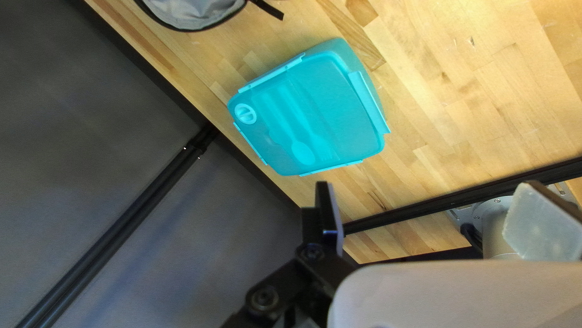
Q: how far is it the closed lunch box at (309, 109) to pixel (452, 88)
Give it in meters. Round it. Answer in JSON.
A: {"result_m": 0.21}
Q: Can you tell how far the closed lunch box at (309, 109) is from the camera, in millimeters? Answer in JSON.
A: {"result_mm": 483}
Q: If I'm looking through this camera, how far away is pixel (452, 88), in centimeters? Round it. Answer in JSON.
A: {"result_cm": 47}
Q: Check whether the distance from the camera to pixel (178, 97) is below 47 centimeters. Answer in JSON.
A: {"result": false}
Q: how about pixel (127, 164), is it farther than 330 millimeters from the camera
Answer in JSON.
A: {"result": true}
